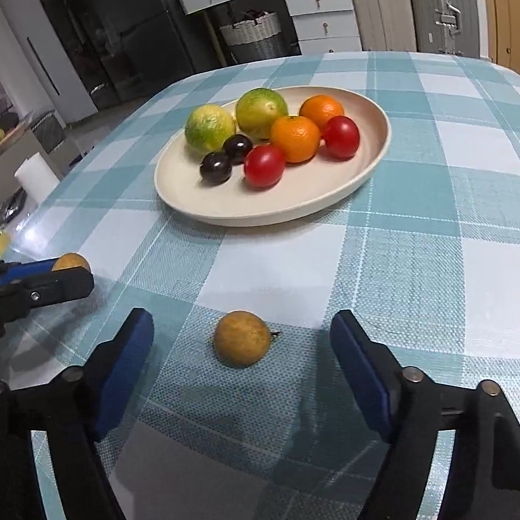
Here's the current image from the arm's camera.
From this photo, how wide is one of the tomatoes? Give it in cm.
=> 2.8 centimeters.
Give me the depth of the tablecloth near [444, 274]. Give it in cm.
=> 13.0 centimeters.
